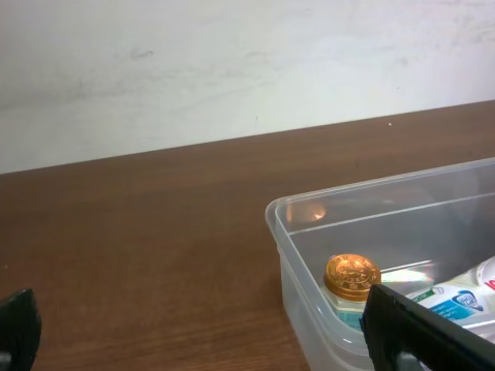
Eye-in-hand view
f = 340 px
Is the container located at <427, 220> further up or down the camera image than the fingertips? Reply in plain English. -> In the camera image, the container located at <427, 220> appears further up.
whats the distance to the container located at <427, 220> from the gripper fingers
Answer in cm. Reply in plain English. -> Roughly 27.1 cm.
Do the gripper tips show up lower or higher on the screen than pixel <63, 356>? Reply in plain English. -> The gripper tips are higher in the picture.
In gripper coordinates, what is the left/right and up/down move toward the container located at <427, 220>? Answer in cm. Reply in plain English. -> Move the gripper 19.2 cm right and 8.1 cm down.
